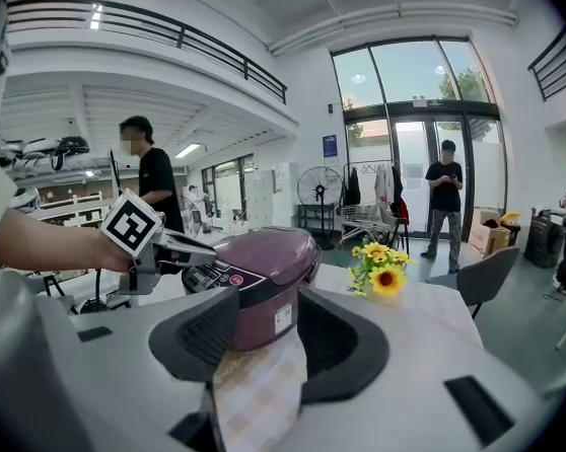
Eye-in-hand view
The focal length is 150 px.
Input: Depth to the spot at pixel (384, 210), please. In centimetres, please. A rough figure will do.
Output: 220 centimetres
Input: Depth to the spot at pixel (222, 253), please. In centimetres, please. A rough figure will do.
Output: 30 centimetres
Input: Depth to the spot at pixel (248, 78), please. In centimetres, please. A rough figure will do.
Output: 206 centimetres
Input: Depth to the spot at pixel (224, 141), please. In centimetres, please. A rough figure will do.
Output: 391 centimetres
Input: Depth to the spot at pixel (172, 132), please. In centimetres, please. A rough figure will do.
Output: 259 centimetres
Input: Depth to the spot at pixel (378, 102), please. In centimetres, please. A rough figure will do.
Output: 238 centimetres
